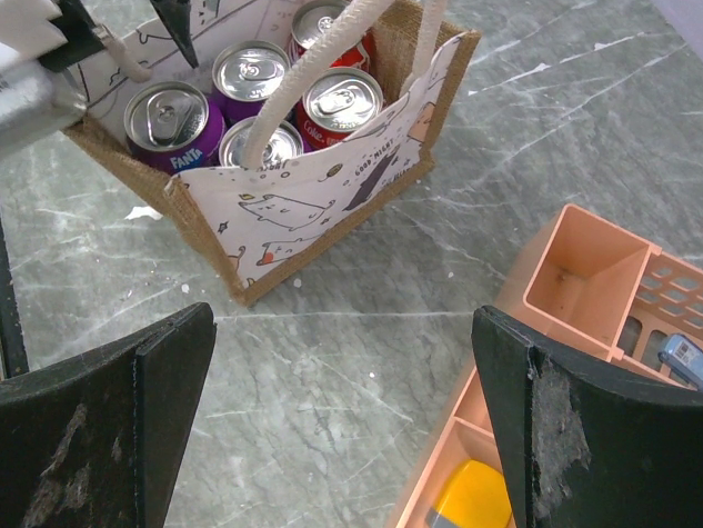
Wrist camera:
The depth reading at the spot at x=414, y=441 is 0.33 m.
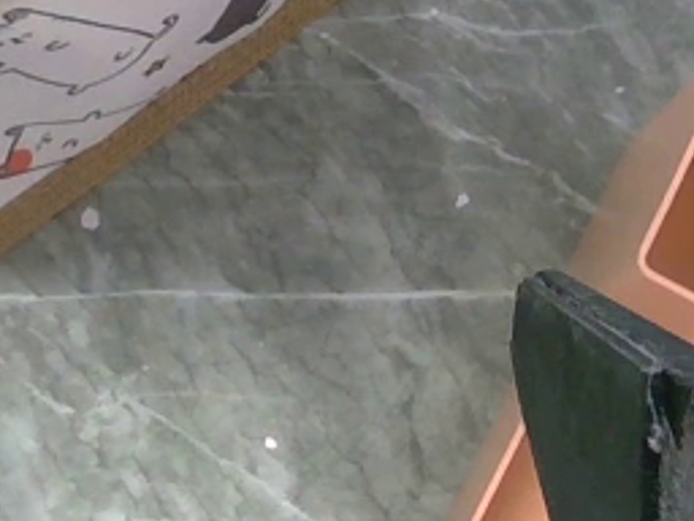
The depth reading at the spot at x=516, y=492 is 0.35 m.
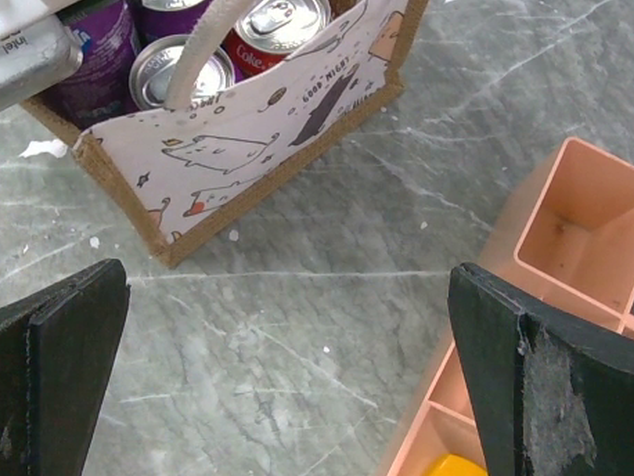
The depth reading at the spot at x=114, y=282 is 0.14 m.
